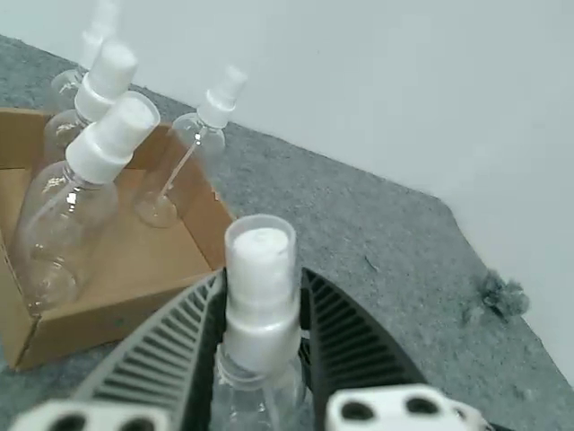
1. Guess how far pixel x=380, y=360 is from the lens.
Relative to the camera, pixel x=380, y=360 sits at a depth of 87 mm.
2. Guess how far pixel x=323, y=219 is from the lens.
Relative to the camera, pixel x=323, y=219 sits at a depth of 547 mm.
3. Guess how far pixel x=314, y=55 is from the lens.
Relative to the camera, pixel x=314, y=55 sits at a depth of 563 mm.
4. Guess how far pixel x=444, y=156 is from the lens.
Relative to the camera, pixel x=444, y=156 sits at a depth of 784 mm.
